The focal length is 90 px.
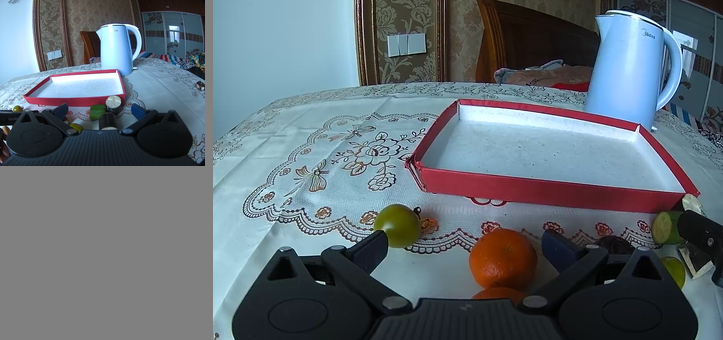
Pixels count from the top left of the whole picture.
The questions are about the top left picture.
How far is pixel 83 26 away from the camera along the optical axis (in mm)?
1251

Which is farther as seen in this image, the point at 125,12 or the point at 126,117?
the point at 125,12

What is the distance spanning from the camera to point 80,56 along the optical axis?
133.2 cm

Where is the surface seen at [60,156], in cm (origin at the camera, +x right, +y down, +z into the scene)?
(-1.9, 3.8, 3.3)

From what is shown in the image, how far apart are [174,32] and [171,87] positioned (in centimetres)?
347.5

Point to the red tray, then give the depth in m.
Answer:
[75,101], 0.233 m

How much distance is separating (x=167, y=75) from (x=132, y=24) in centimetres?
256.1

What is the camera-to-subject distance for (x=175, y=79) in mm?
316

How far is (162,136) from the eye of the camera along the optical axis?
0.142 ft

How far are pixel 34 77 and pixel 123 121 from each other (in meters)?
0.672

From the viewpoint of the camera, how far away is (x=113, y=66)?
1.361ft

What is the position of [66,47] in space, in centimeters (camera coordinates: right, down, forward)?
(-41.5, -41.9, 109.5)

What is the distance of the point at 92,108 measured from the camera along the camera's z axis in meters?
0.194

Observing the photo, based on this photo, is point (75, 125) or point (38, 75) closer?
point (75, 125)

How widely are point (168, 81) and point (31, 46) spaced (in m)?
1.206

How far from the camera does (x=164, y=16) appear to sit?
2215 mm

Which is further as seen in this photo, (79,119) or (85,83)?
(85,83)

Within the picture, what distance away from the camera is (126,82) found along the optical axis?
0.351 m
